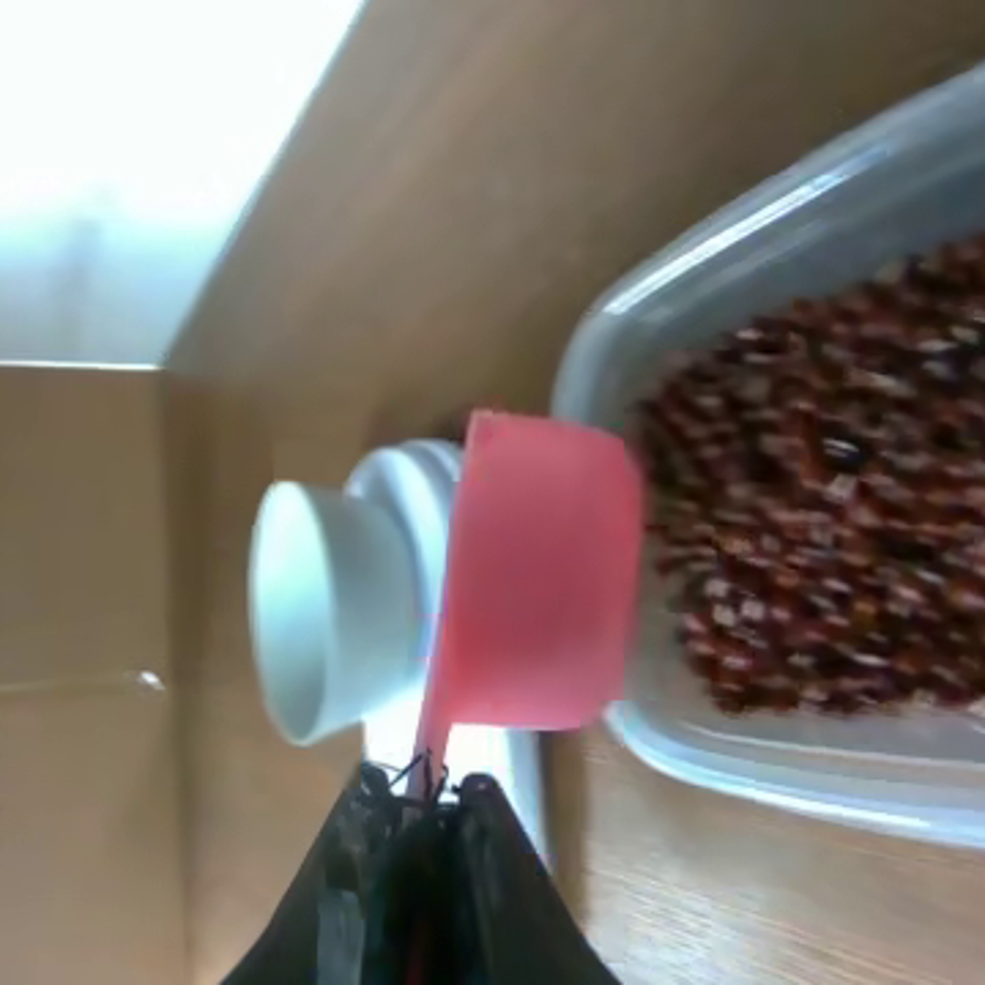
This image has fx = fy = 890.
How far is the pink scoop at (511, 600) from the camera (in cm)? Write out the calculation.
Real size ≈ 2.6 cm
Endpoints: (443, 590), (632, 618)
Apparent size = √((632 - 443)² + (618 - 590)²) = 191 px
Distance = focal length · real size / apparent size = 890 · 2.6 / 191 = 12.1 cm
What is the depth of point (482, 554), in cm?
11.3
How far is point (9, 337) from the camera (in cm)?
105.5
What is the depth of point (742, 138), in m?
0.276
